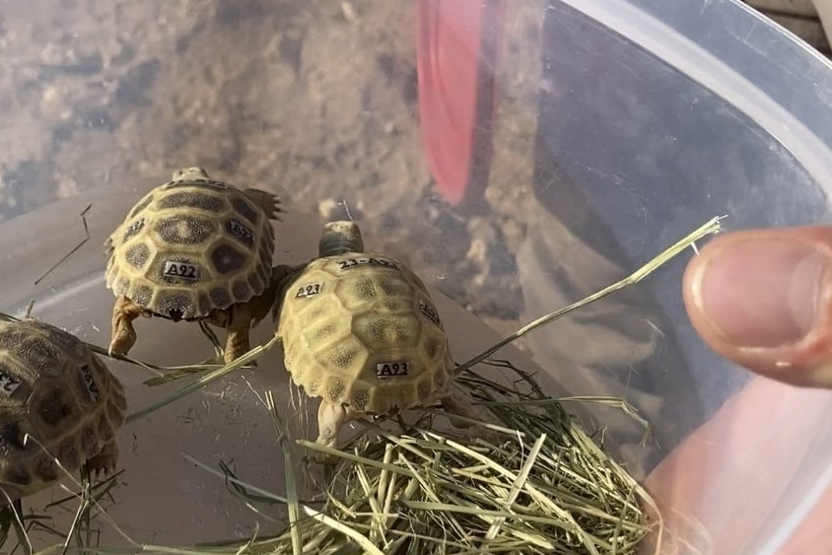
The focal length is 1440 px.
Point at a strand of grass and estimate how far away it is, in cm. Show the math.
Pixel: (604, 291)
Edge pixels: (455, 372), (721, 225)
Span in the image = √((721 - 455)² + (372 - 225)²) = 304 px
True span ≈ 6.5 cm
Distance from the camera = focal length × true span / span in the image = 1440 × 6.5 / 304 = 30.8 cm
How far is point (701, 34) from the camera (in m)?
0.304
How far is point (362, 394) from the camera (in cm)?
30.3
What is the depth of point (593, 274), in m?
0.343
